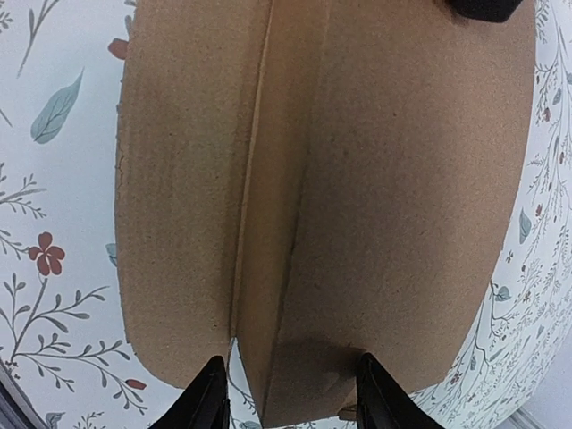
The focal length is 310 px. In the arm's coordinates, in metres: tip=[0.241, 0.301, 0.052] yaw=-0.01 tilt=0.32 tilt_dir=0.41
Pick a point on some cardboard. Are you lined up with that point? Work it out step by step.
Cardboard: at (320, 152)
Where the gripper would land: (291, 369)
Error right in the picture ≈ 0.006 m
Error up in the picture ≈ 0.070 m
Picture right, in the arm's axes = (cos(yaw), sin(yaw)) = (cos(-0.01), sin(-0.01)) = (1.000, -0.010)
Picture up, in the arm's axes = (-sin(yaw), cos(yaw)) = (0.010, 1.000)
Move = error right × picture right + error up × picture up = 0.006 × (1.000, -0.010) + 0.070 × (0.010, 1.000) = (0.007, 0.070) m
Goal = tip + move = (0.241, 0.301) + (0.007, 0.070) = (0.248, 0.371) m
Distance to move = √(0.007² + 0.070²) = 0.070 m
Lined up (within 0.02 m)? 0.070 ≥ 0.02, so no
